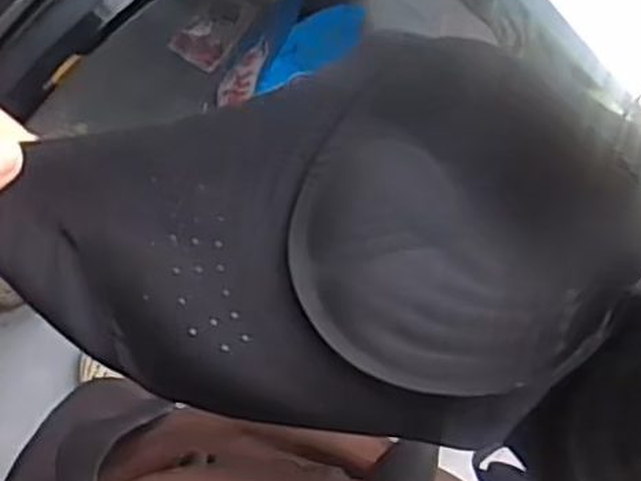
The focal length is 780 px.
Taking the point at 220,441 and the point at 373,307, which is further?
the point at 220,441

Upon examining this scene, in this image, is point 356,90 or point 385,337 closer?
point 385,337

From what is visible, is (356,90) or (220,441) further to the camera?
(220,441)

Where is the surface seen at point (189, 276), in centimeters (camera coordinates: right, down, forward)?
(-4.5, 1.4, 28.5)

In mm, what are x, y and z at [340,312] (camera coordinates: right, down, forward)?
(7, 25, 271)

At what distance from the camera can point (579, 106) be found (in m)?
0.278

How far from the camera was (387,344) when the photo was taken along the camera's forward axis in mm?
262

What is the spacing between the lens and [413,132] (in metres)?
0.290

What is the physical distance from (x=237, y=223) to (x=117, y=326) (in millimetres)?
55

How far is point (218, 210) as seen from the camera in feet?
0.956

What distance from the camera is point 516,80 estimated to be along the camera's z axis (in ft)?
0.935

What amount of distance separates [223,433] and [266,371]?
12.5 centimetres

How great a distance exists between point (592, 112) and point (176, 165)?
0.491 ft

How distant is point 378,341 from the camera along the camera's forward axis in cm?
26.3

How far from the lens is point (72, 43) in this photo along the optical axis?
61.5 cm

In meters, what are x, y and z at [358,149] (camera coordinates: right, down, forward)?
(0.015, -0.033, 0.292)

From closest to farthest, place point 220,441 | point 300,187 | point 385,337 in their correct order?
point 385,337 → point 300,187 → point 220,441

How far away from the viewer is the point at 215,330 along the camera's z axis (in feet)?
0.917

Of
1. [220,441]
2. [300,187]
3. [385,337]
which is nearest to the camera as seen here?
[385,337]

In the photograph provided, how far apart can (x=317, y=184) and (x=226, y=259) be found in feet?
0.138

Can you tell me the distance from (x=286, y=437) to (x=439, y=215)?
163 millimetres

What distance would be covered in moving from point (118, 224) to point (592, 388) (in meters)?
0.173

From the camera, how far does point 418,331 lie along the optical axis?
0.264m
